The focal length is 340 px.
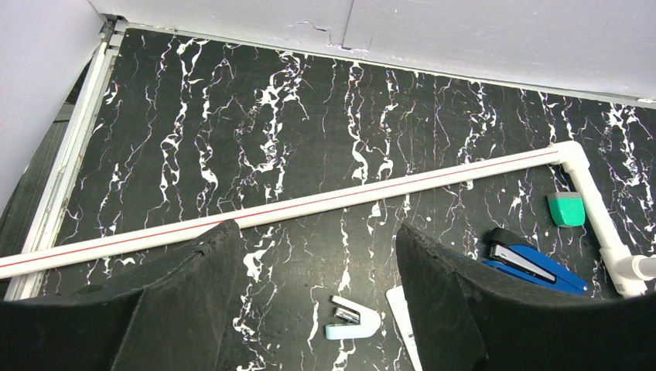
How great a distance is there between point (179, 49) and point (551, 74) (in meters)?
0.628

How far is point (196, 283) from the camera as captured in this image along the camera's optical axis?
0.099m

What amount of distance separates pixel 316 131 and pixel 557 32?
1.275 feet

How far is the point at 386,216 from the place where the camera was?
0.486 meters

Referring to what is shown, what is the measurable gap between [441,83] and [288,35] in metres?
0.267

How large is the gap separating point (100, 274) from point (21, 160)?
201 millimetres

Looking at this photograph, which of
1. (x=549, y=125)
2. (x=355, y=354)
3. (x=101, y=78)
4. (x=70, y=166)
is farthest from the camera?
(x=549, y=125)

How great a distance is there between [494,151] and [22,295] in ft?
2.248

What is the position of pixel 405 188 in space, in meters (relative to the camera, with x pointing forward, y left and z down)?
(0.483, -0.121, -0.001)

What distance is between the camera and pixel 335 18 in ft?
1.665

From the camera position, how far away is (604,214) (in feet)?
1.622

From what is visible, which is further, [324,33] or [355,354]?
[324,33]

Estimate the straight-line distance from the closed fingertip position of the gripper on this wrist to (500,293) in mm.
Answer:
89

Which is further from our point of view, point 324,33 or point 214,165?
point 324,33

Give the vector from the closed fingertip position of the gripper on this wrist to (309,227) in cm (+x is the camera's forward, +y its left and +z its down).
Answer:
(31.9, 1.5, 3.6)

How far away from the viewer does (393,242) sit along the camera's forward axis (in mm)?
475

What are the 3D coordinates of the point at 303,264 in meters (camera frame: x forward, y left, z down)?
(0.453, 0.025, 0.103)

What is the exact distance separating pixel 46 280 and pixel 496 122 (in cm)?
68.9

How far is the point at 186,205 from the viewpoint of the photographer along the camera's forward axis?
45.9 centimetres

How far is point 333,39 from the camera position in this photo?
21.46 inches

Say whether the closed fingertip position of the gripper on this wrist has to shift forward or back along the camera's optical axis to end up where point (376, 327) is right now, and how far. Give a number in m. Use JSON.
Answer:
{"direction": "forward", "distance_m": 0.264}

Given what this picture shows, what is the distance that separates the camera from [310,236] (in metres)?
0.465

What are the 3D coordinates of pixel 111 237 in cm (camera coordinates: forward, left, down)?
(41.9, 26.6, 6.2)

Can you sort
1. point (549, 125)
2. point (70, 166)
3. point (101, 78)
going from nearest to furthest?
point (70, 166) < point (101, 78) < point (549, 125)

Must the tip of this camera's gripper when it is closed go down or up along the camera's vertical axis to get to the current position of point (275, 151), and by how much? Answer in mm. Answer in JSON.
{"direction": "up", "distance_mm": 72}

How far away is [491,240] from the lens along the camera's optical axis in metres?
0.472
